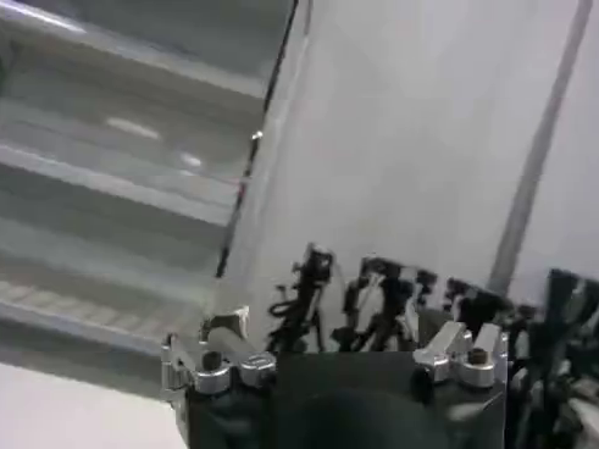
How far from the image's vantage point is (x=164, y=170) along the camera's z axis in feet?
4.659

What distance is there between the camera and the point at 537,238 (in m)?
1.677

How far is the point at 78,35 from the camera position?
1.078 metres

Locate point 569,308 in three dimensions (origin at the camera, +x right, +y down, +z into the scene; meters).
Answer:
(1.042, 0.322, 1.486)

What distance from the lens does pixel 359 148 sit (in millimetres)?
1614

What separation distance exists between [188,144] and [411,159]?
2.843ft

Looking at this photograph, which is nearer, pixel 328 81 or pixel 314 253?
pixel 314 253

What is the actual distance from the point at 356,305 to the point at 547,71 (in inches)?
51.34

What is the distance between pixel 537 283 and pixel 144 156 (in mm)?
1666

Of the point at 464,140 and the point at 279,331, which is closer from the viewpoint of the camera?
the point at 279,331

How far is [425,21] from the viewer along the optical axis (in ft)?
5.252

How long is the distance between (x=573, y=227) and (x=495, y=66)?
765 millimetres

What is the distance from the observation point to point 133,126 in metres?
1.410

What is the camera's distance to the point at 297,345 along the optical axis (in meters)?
1.062

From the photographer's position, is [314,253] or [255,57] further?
[255,57]

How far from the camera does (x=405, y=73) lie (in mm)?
1609

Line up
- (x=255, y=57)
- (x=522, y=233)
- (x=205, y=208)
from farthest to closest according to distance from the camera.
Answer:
(x=522, y=233)
(x=255, y=57)
(x=205, y=208)

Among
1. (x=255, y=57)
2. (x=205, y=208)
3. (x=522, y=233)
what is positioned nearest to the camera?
(x=205, y=208)

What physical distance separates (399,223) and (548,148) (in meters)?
0.714

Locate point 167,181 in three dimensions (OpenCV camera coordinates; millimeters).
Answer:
(-453, -149, 1423)

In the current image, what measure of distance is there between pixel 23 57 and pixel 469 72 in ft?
5.317

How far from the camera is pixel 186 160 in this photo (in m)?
1.421

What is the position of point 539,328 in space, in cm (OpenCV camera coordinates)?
(74.5, 32.3, 119.8)
